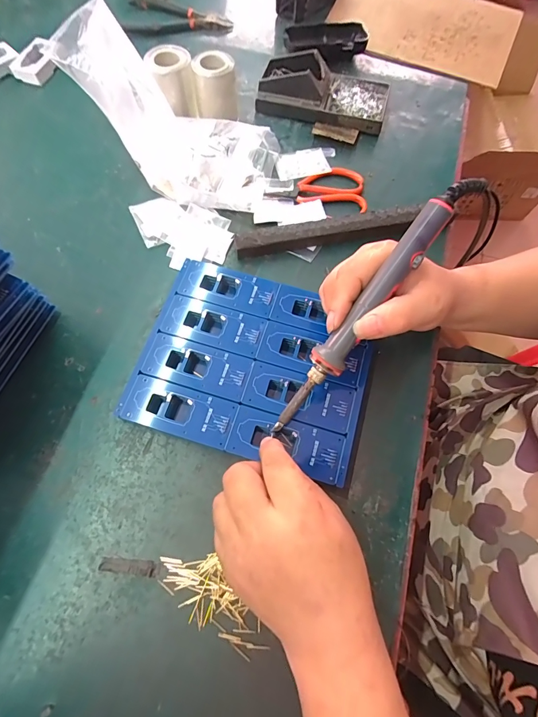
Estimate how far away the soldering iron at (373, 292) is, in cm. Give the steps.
Edge pixels: (280, 414), (499, 214)
Physical span across the line of sight: about 21.6 cm
Apparent span = sqrt((499 - 280)^2 + (414 - 214)^2) = 297 px
Focal length: about 360 px
Distance from the camera = focal length * physical span / apparent span = 360 * 21.6 / 297 = 26.2 cm
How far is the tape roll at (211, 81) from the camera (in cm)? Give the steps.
Edge pixels: (212, 50), (218, 119)
Physical span across the line of sight: about 8.2 cm
Apparent span = sqrt((218 - 212)^2 + (119 - 50)^2) = 69 px
Distance from the camera = focal length * physical span / apparent span = 360 * 8.2 / 69 = 42.8 cm
